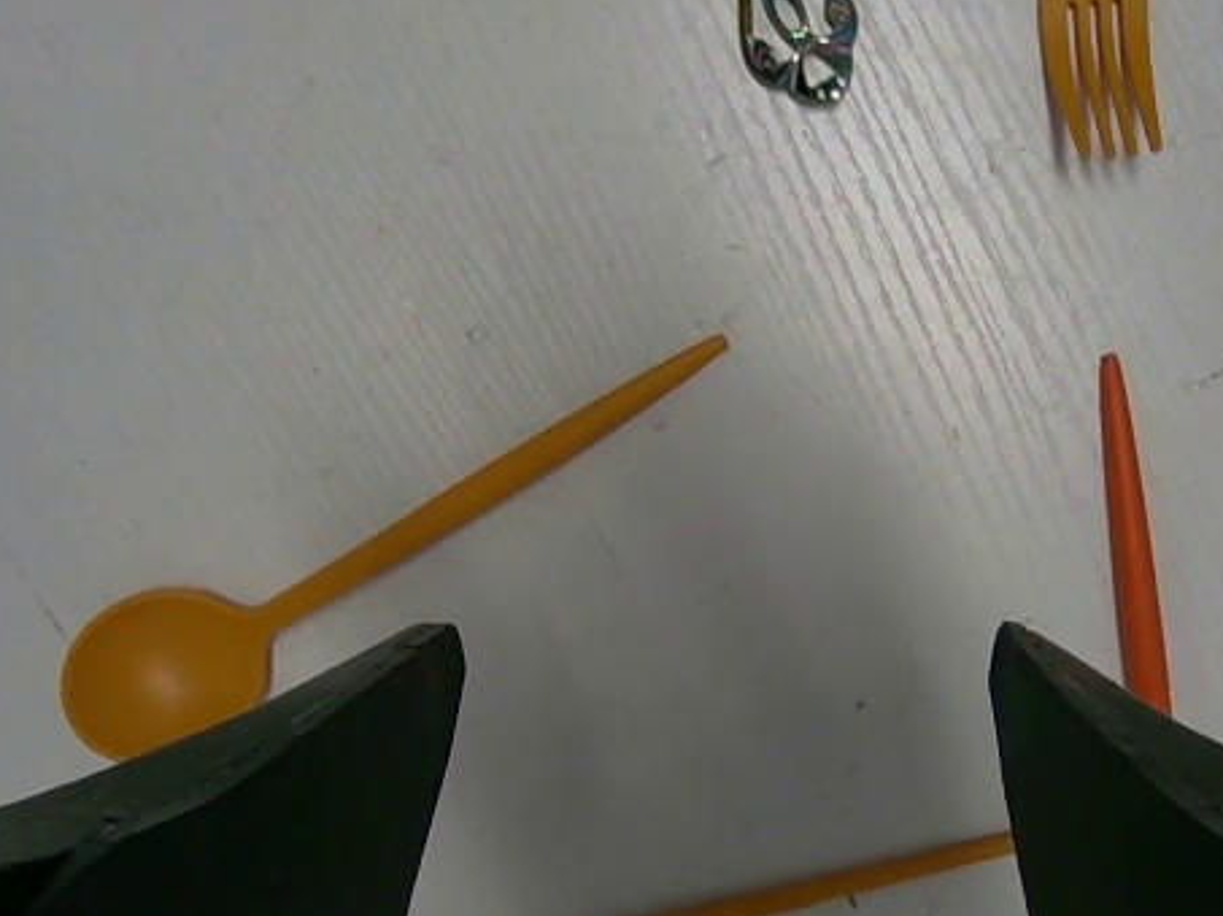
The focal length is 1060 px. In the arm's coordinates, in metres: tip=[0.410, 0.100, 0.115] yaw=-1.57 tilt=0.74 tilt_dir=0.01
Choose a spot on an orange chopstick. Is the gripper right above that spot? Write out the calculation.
Orange chopstick: pixel (1129, 520)
Where the gripper would land: (746, 541)
Error right in the image ≈ 0.088 m
Error up in the image ≈ 0.007 m
Image right, in the arm's axes = (cos(yaw), sin(yaw)) = (cos(-1.57), sin(-1.57)) = (0.001, -1.000)
Image up, in the arm's axes = (-sin(yaw), cos(yaw)) = (1.000, 0.001)
Move = error right × image right + error up × image up = 0.088 × (0.001, -1.000) + 0.007 × (1.000, 0.001) = (0.007, -0.088) m
New position = tip + move = (0.410, 0.100) + (0.007, -0.088) = (0.417, 0.012) m
Distance to move = √(0.007² + (-0.088)²) = 0.088 m
Lined up (within 0.02 m)? 0.088 ≥ 0.02, so no
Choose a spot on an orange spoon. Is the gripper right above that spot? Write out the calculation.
Orange spoon: pixel (168, 666)
Where the gripper would land: (746, 541)
Error right in the image ≈ -0.136 m
Error up in the image ≈ -0.030 m
Image right, in the arm's axes = (cos(yaw), sin(yaw)) = (cos(-1.57), sin(-1.57)) = (0.001, -1.000)
Image up, in the arm's axes = (-sin(yaw), cos(yaw)) = (1.000, 0.001)
Move = error right × image right + error up × image up = -0.136 × (0.001, -1.000) + (-0.030) × (1.000, 0.001) = (-0.030, 0.136) m
New position = tip + move = (0.410, 0.100) + (-0.030, 0.136) = (0.380, 0.236) m
Distance to move = √((-0.030)² + 0.136²) = 0.139 m
Lined up (within 0.02 m)? 0.139 ≥ 0.02, so no
